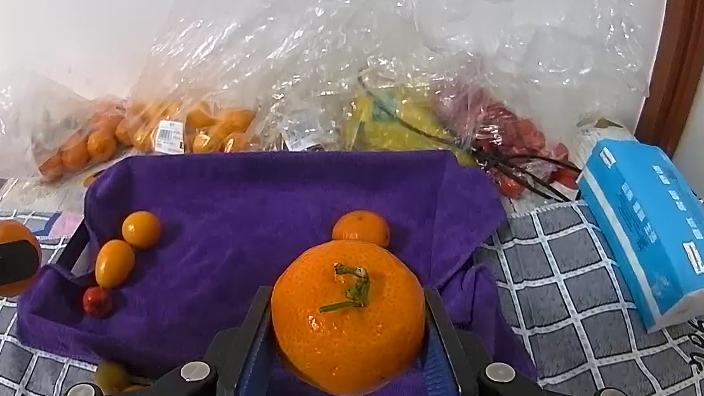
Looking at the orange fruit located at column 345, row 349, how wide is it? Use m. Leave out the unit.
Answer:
0.041
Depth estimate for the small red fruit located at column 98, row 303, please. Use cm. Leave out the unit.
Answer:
24.8
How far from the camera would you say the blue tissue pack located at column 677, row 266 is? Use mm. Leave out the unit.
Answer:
189
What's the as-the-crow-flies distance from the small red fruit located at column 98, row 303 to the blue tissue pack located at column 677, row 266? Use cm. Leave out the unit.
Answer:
41.5
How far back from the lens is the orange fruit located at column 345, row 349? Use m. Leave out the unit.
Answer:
0.088
